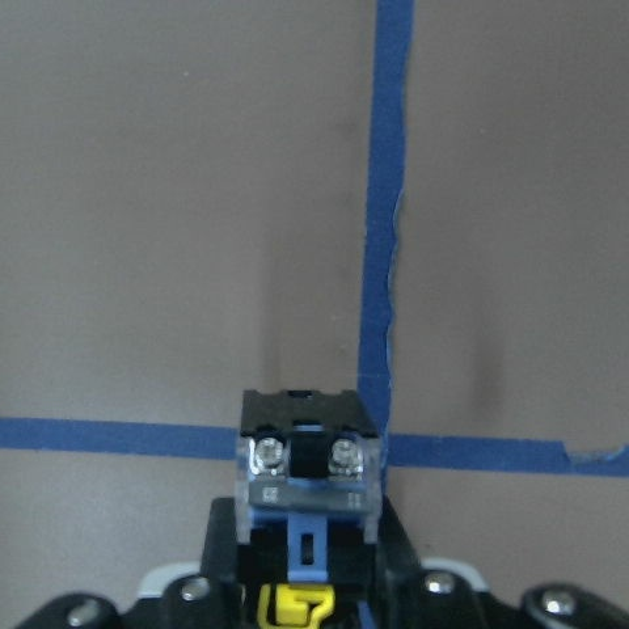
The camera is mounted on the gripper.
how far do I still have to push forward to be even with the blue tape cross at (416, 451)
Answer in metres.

0.02

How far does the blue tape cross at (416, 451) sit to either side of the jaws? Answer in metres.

0.03 right

